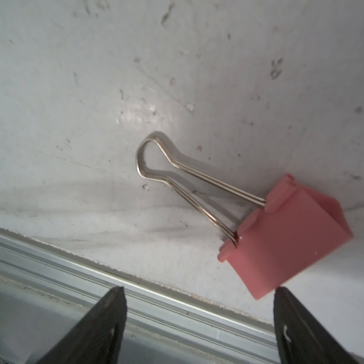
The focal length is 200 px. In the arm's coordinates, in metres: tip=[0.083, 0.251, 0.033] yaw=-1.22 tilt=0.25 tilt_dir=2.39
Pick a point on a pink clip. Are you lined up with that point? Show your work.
Pink clip: at (287, 239)
Going straight down, the gripper lands at: (210, 258)
Error right in the picture: about 0.031 m
Error up in the picture: about 0.035 m
Picture right, in the arm's axes = (cos(yaw), sin(yaw)) = (cos(-1.22), sin(-1.22)) = (0.344, -0.939)
Picture up, in the arm's axes = (-sin(yaw), cos(yaw)) = (0.939, 0.344)
Move = error right * picture right + error up * picture up = 0.031 * (0.344, -0.939) + 0.035 * (0.939, 0.344) = (0.044, -0.017) m
Goal = tip + move = (0.083, 0.251) + (0.044, -0.017) = (0.127, 0.234) m
Length of the move = sqrt(0.044^2 + (-0.017)^2) = 0.047 m
Lined up (within 0.02 m)? 0.047 >= 0.02, so no
